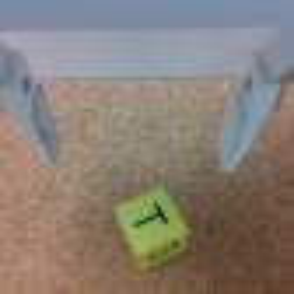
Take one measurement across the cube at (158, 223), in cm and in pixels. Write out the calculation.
True size ~ 3.5 cm
Endpoints: (126, 240), (179, 213)
Size in the image = sqrt((179 - 126)**2 + (240 - 213)**2) = 59 px
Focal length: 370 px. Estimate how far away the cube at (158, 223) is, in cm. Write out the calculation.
Depth = focal length * true size / size in the image = 370 * 3.5 / 59 = 21.9 cm
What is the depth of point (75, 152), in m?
0.28
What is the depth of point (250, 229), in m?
0.25
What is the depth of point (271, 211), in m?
0.26
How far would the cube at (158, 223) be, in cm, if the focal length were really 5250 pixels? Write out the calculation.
Depth = focal length * true size / size in the image = 5250 * 3.5 / 59 = 311.4 cm
